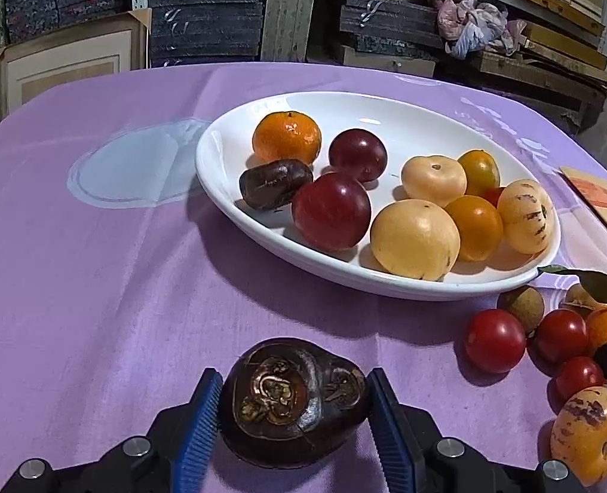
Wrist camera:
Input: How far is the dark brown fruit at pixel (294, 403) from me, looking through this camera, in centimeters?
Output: 9.8 cm
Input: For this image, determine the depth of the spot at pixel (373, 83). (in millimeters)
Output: 521 mm
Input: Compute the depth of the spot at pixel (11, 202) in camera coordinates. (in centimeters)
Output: 23.7 cm
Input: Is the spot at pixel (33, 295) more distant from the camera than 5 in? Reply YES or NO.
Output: YES
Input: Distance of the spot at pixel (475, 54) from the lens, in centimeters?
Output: 108.4 cm
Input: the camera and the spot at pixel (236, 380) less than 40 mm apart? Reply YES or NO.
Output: NO
